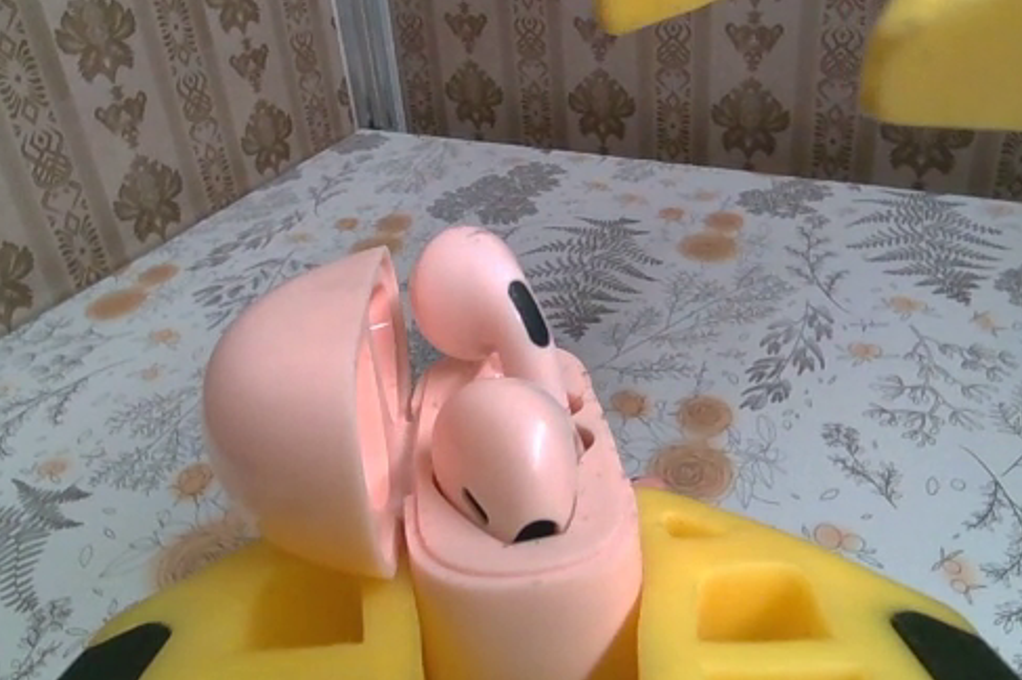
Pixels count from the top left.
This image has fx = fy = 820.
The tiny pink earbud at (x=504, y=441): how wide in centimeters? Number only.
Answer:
1.3
